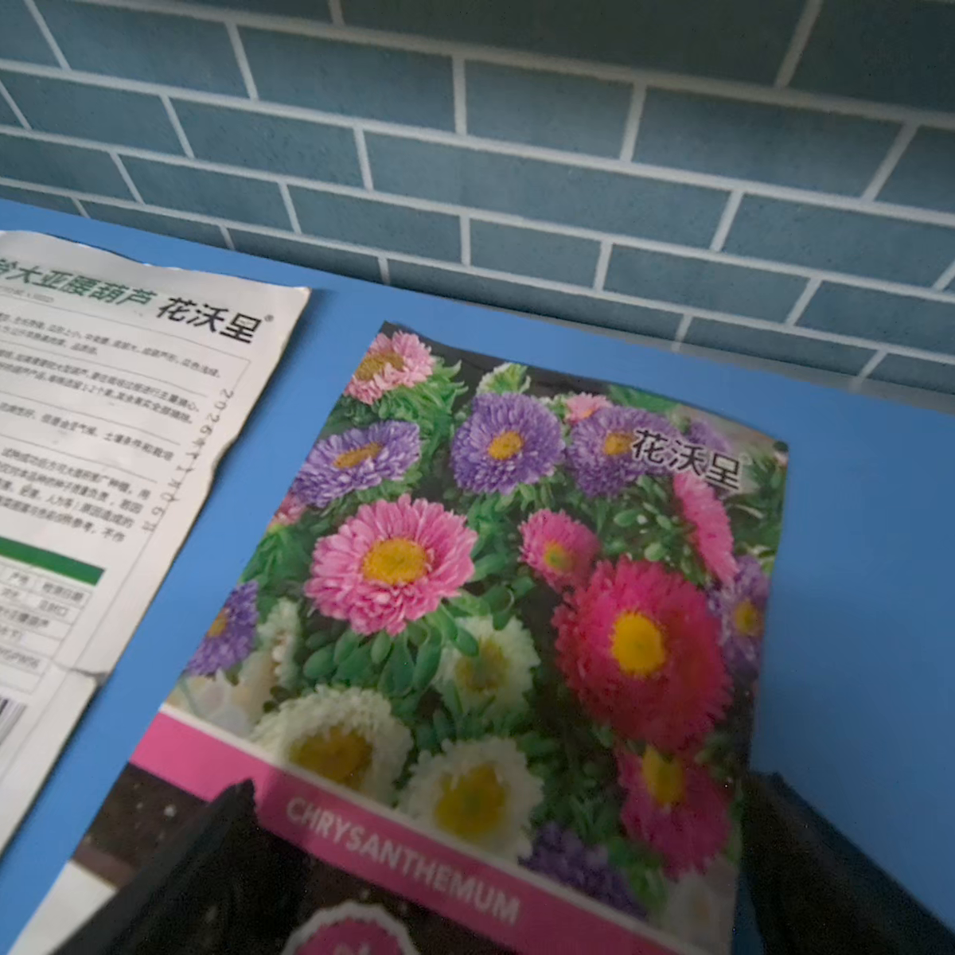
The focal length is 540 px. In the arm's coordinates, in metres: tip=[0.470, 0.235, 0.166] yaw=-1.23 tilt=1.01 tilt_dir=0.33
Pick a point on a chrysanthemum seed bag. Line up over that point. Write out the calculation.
Chrysanthemum seed bag: at (508, 597)
Where the gripper would land: (489, 804)
Offset right in the picture ≈ 0.004 m
Offset up in the picture ≈ 0.038 m
Picture right, in the arm's axes = (cos(yaw), sin(yaw)) = (cos(-1.23), sin(-1.23)) = (0.334, -0.942)
Picture up, in the arm's axes = (-sin(yaw), cos(yaw)) = (0.942, 0.334)
Move = offset right × picture right + offset up × picture up = 0.004 × (0.334, -0.942) + 0.038 × (0.942, 0.334) = (0.037, 0.009) m
Target = tip + move = (0.470, 0.235) + (0.037, 0.009) = (0.507, 0.244) m
Distance to move = √(0.037² + 0.009²) = 0.038 m
Already lined up (within 0.02 m)? 0.038 ≥ 0.02, so no
